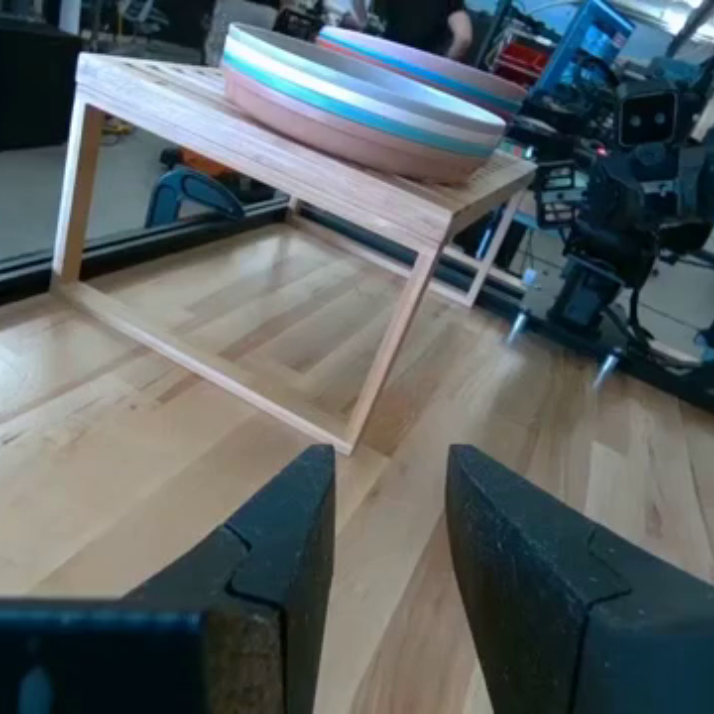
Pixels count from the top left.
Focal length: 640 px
1. The gripper must shift which way to line up with the peach-pink plate located at (320, 96), left or right?
left
2. What vertical jog, in the gripper's own frame, puts the fingertips in line with the peach-pink plate located at (320, 96) (inches)?
up: 2.8 inches
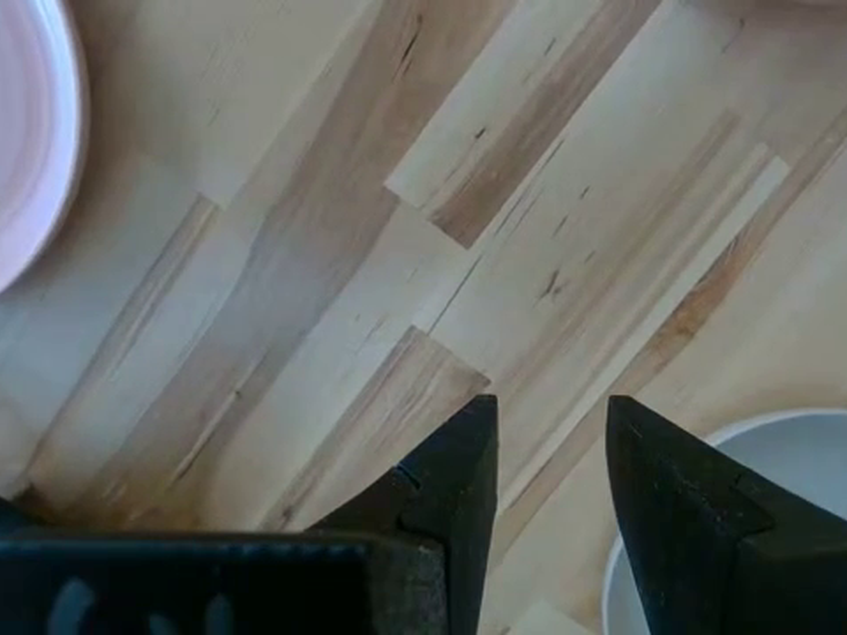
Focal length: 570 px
3. The gripper must shift which way to line up with the pink plate located at (11, 62), left or right?
left
4. What vertical jog, in the gripper's own frame, puts the fingertips in line with the pink plate located at (11, 62) (inches)?
up: 2.9 inches
